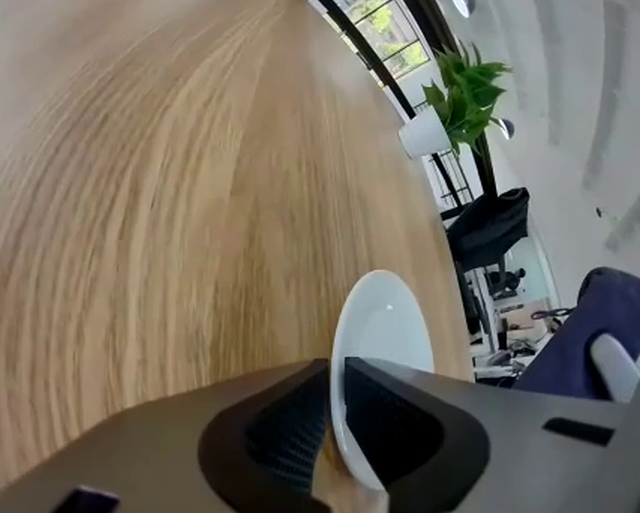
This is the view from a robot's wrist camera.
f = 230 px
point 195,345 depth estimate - 7 cm
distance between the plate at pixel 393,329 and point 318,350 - 8 cm
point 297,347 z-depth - 10 cm
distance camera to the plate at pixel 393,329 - 16 cm
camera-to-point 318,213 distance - 14 cm
